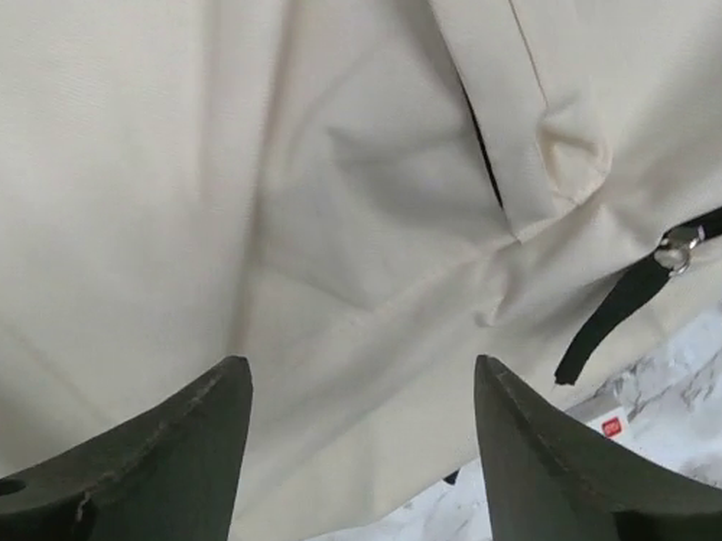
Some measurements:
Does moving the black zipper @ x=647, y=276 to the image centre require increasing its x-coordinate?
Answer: no
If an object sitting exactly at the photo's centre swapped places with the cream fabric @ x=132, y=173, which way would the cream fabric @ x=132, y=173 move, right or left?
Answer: right
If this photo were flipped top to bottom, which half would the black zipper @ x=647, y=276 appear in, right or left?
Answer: right
